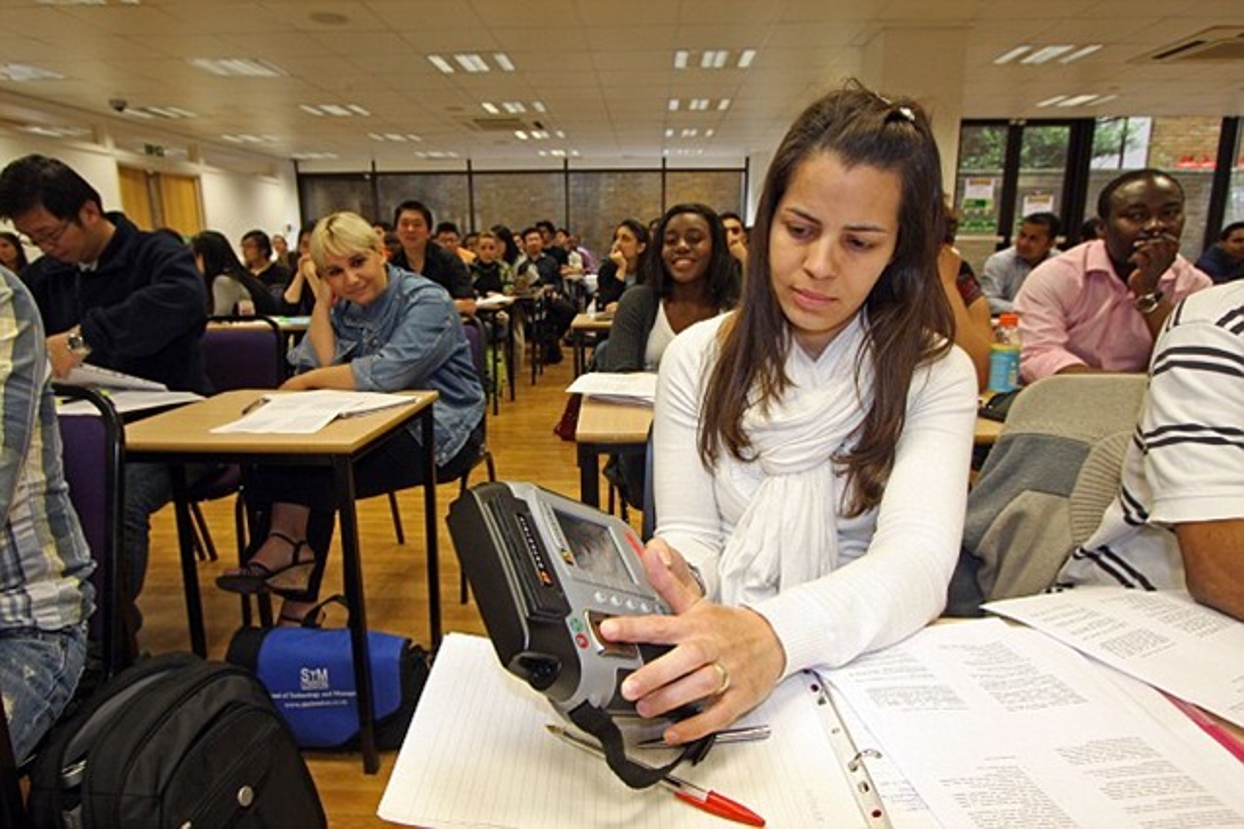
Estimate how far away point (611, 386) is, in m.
2.07
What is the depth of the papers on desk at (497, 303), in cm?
548.4
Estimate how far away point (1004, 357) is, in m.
2.10
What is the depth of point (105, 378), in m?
1.98
